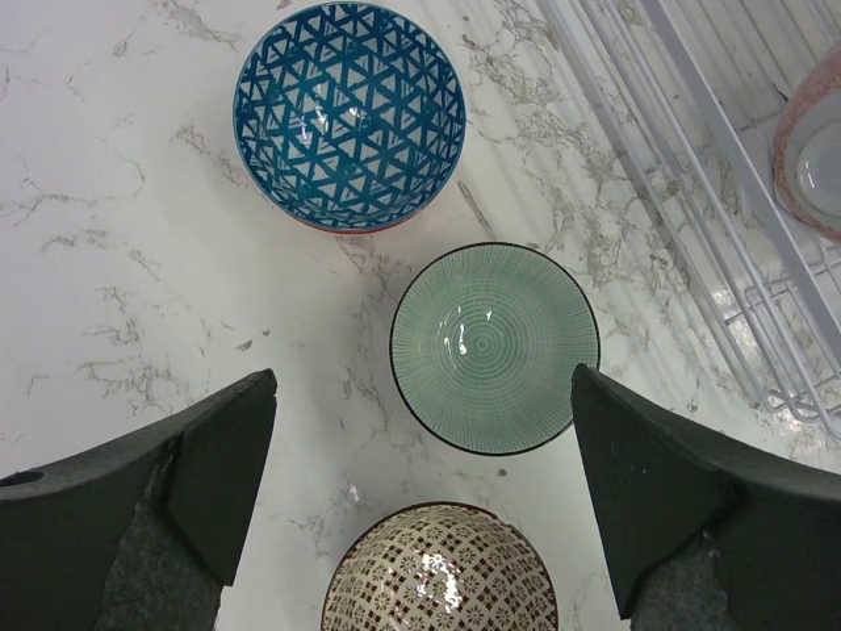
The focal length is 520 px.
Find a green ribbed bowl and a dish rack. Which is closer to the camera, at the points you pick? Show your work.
Green ribbed bowl: at (494, 327), depth ≈ 31.7 cm
Dish rack: at (716, 46), depth ≈ 37.1 cm
Comparison: 31.7 < 37.1
Closer: green ribbed bowl
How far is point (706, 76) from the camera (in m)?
0.37
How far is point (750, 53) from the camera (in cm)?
37.3
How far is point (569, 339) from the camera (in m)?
0.29
